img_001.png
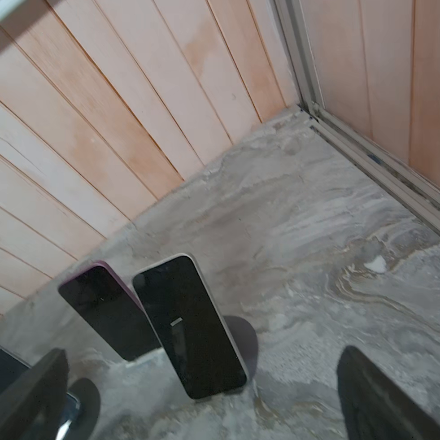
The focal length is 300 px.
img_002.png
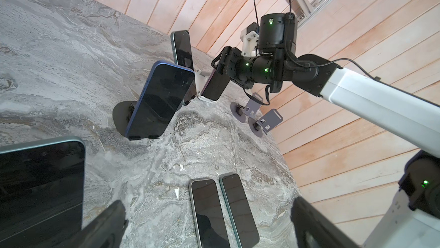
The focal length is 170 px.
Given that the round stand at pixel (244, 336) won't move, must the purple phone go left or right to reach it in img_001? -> right
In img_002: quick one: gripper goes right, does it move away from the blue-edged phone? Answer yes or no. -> Yes.
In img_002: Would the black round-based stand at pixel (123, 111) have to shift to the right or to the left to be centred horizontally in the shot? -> right
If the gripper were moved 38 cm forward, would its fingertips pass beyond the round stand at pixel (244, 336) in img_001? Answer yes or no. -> Yes.
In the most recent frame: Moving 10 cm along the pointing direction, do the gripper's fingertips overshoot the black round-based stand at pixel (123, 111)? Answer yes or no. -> No.
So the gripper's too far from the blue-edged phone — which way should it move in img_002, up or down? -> up
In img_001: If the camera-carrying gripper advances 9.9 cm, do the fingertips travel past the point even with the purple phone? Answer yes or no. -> No.
